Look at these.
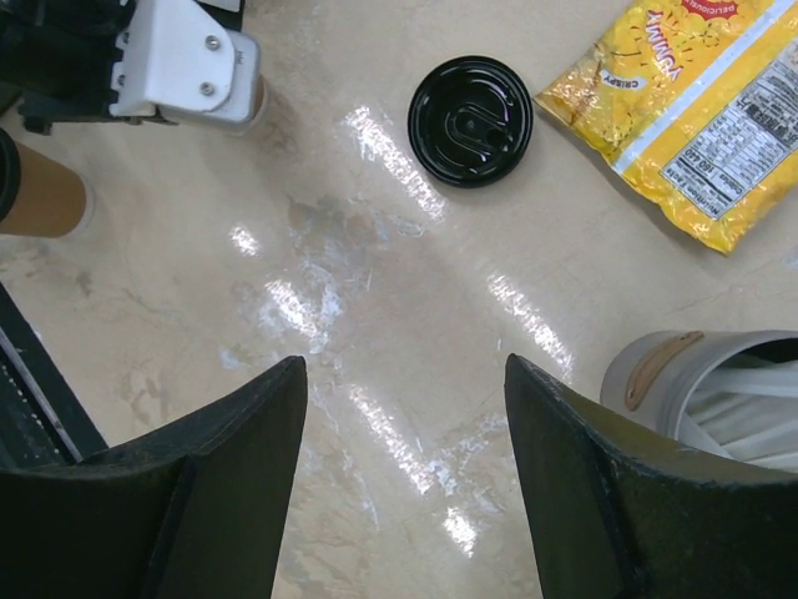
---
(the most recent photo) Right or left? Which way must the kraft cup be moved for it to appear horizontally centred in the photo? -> Left
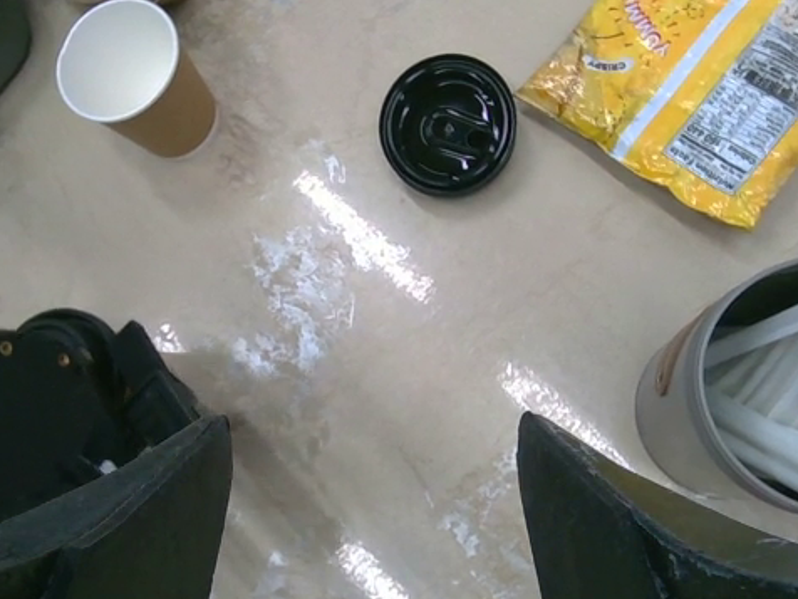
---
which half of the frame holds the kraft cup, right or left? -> Left
